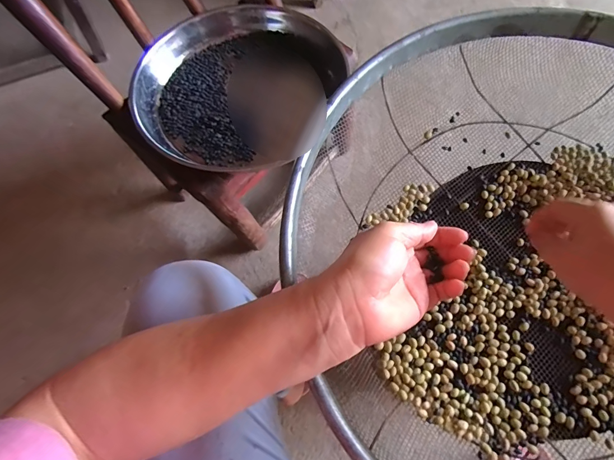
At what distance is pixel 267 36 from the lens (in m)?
0.623

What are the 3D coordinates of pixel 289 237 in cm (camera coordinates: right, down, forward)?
(-1.3, 0.7, 28.9)

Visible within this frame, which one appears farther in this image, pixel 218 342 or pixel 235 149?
pixel 235 149

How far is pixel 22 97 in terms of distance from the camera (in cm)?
105.3

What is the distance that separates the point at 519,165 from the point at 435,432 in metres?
0.523

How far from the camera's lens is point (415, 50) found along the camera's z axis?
0.361 m

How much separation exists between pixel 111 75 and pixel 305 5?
621 millimetres

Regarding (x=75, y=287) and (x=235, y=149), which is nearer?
(x=235, y=149)

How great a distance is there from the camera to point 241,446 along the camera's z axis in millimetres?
322

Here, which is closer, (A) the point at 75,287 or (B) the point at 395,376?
(B) the point at 395,376

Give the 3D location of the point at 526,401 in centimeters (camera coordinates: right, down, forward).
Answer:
(21.4, 16.7, 30.8)

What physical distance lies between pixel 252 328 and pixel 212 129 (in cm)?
41.2

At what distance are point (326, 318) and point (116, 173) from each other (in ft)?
2.920

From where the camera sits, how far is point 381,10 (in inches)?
41.47

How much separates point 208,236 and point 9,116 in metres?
0.759

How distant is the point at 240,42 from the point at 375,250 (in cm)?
55.6

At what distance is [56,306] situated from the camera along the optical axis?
80.4cm

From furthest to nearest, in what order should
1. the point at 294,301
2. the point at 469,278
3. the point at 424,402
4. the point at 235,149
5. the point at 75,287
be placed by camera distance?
the point at 75,287
the point at 235,149
the point at 469,278
the point at 424,402
the point at 294,301

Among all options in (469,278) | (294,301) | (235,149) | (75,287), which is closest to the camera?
(294,301)

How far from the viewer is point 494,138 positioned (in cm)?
40.0

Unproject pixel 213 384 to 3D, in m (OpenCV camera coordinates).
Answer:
(-0.059, 0.100, 0.224)

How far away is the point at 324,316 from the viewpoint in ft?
0.709

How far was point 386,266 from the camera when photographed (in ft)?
0.731
